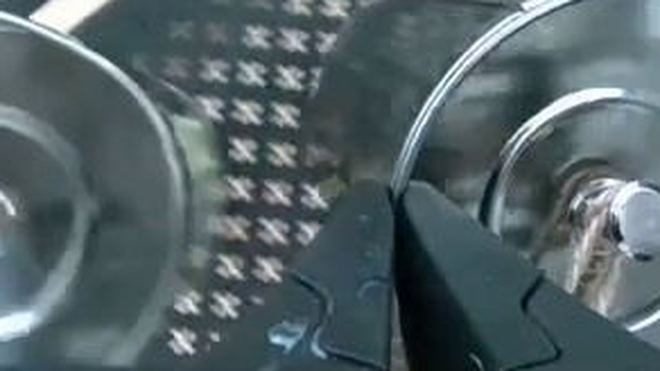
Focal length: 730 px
Where along the depth axis is point <114, 87>, counting from the camera in inches? Digits only. Answer: 4.9
Any idea how far point <114, 87> is from point <322, 184> in inches? Digits only. Answer: 4.5
Of point <322, 184> and point <656, 21>, which is a longer way from the camera? Answer: point <322, 184>
What's the camera depth reading for point <249, 5> in inches? Digits only. Answer: 9.2
